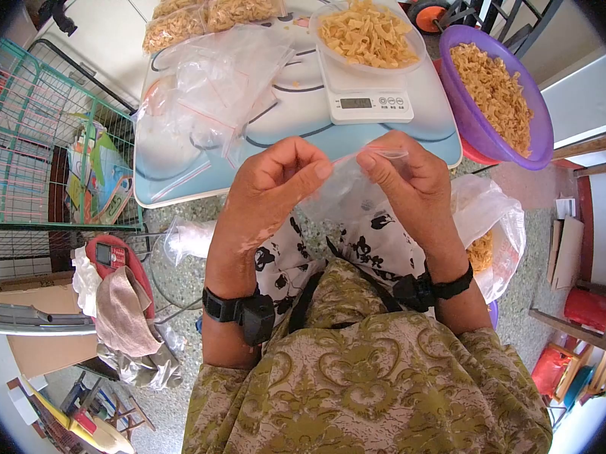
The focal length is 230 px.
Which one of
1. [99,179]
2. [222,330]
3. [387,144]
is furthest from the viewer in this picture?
[99,179]

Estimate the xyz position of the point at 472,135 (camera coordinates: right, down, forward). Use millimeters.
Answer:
(357, -192, 367)

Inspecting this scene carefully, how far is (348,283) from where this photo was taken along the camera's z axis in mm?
373

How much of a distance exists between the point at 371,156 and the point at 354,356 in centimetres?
21.2

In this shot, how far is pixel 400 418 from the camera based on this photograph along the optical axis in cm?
13.4

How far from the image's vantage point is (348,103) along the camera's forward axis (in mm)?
311

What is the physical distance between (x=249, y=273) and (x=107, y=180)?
1.05 meters

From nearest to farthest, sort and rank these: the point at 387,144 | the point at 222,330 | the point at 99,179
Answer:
the point at 387,144, the point at 222,330, the point at 99,179

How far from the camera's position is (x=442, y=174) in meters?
0.18

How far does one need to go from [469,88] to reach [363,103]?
28.1 cm

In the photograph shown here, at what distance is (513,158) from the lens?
287mm

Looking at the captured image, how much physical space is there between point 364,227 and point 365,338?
0.21 m

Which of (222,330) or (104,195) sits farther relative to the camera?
(104,195)

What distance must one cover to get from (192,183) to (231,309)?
198 mm

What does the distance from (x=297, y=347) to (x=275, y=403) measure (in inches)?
3.04

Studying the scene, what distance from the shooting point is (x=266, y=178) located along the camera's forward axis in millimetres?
203

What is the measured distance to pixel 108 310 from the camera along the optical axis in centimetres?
38.7

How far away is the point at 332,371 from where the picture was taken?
0.21 m

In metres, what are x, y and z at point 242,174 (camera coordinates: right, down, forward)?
(-0.055, -0.047, 0.203)

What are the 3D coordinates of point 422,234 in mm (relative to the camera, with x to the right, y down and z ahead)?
(115, 7, 203)

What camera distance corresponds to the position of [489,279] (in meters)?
0.45

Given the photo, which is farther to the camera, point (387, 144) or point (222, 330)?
point (222, 330)
